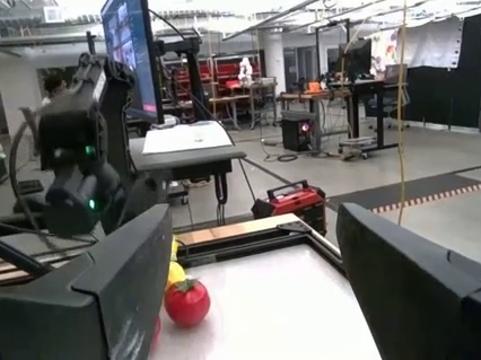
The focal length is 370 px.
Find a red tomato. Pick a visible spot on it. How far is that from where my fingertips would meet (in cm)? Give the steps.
Where the fingertips would meet: at (256, 221), depth ≈ 10.9 cm
Red tomato: at (187, 296), depth ≈ 55.0 cm
Ahead = object depth − fingertip depth = 55.0 − 10.9 = 44.1 cm
Right of the fingertips ≈ -6.1 cm
Down from the fingertips ≈ 18.8 cm
Distance = √(ahead² + right² + down²) = √(44.1² + (-6.1)² + 18.8²) = 48.3 cm
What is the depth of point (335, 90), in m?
5.310
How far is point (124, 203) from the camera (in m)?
0.537
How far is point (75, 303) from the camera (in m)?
0.056
